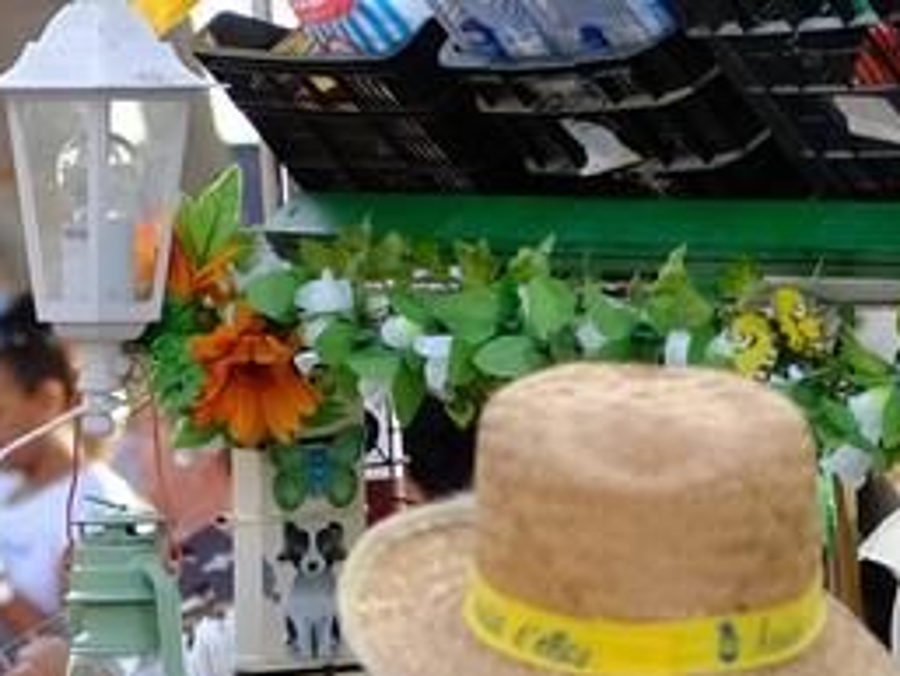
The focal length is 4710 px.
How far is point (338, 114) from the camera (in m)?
5.207
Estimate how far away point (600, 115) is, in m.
4.863
